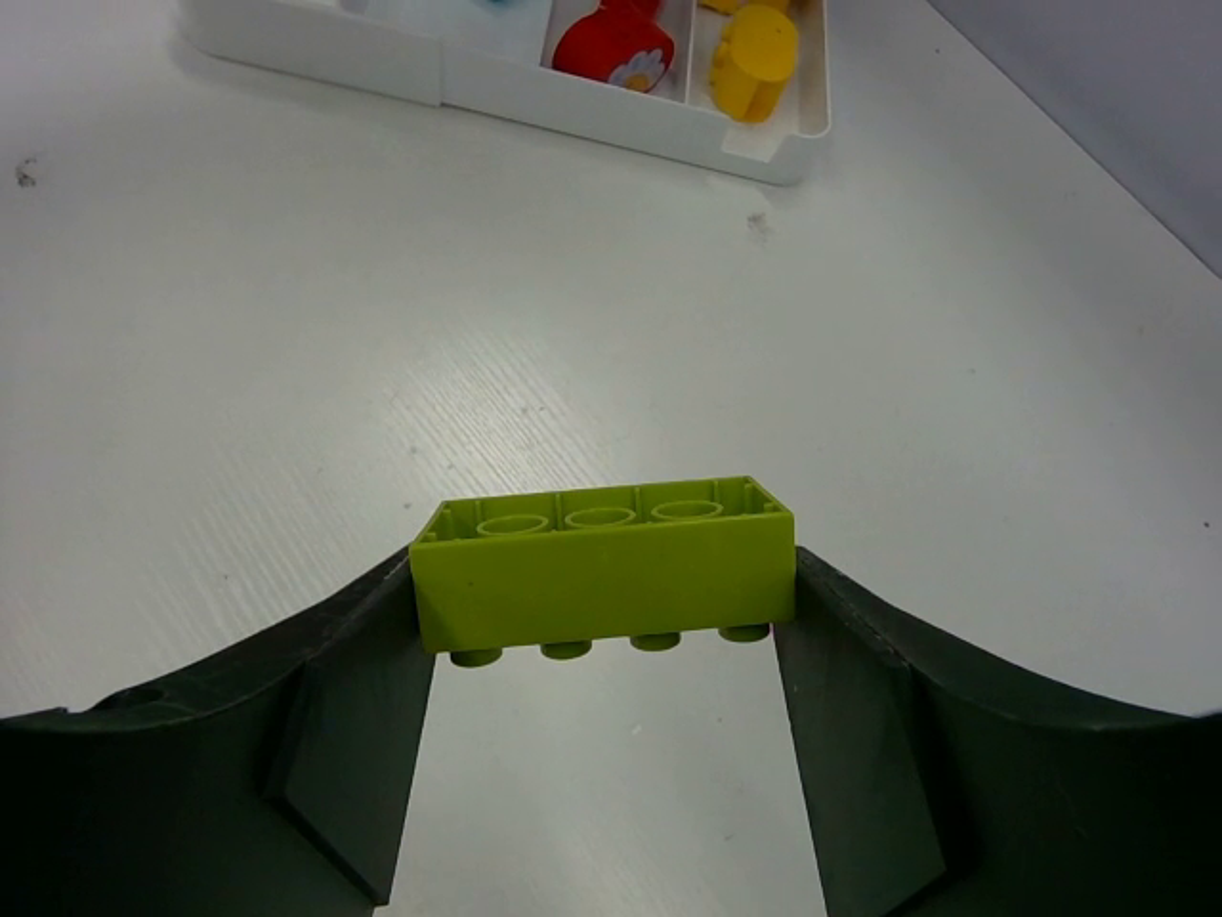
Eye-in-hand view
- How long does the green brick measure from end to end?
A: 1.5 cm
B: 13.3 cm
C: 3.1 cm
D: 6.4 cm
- D
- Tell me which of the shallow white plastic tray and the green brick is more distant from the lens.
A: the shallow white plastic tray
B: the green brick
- A
